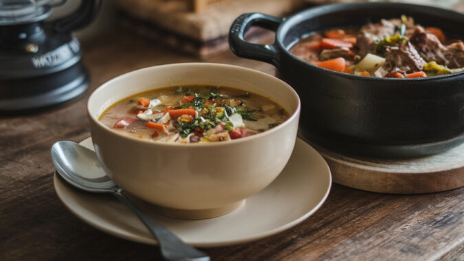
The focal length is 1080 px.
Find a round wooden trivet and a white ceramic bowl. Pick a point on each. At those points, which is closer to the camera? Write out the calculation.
Round wooden trivet: at (419, 168), depth ~ 94.5 cm
White ceramic bowl: at (193, 163), depth ~ 80.5 cm
Comparison: 80.5 < 94.5
Closer: white ceramic bowl
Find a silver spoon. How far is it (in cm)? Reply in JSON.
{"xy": [98, 181], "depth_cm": 88.7}
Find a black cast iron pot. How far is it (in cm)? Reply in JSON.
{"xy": [390, 99], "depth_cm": 90.4}
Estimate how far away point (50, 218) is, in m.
0.900
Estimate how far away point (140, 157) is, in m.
0.809
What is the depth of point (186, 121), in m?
0.872
